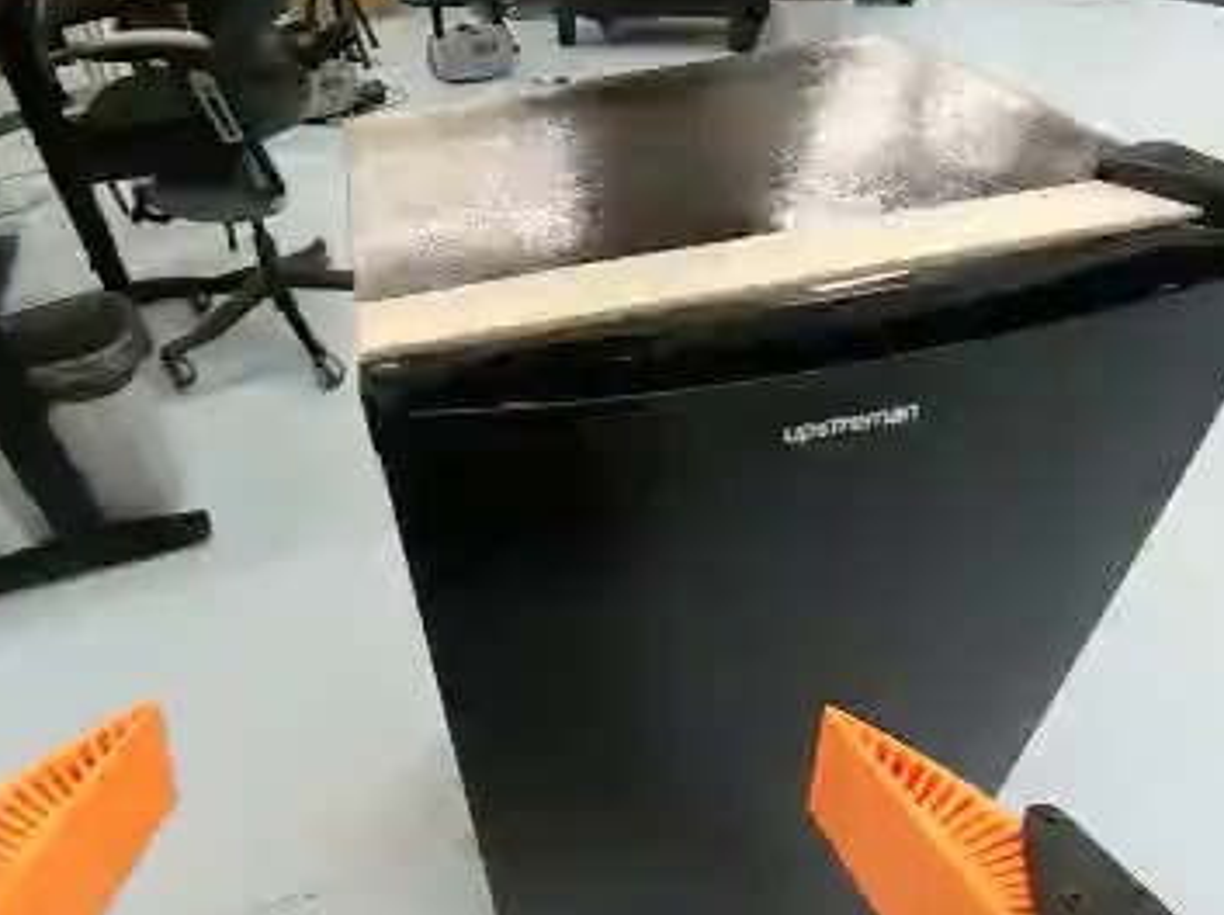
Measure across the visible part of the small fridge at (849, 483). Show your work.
Actual size ≈ 45.8 cm
Edges: (412, 573), (1221, 408)
Size in the image = √((1221 − 412)² + (573 − 408)²) = 826 px
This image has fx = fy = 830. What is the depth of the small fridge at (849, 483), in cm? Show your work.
Distance from the camera = focal length × actual size / size in the image = 830 × 45.8 / 826 = 46.0 cm
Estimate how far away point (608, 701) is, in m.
0.54
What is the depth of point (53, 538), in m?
1.48
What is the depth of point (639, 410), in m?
0.39
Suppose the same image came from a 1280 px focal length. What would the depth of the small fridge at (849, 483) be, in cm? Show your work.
Distance from the camera = focal length × actual size / size in the image = 1280 × 45.8 / 826 = 71.0 cm
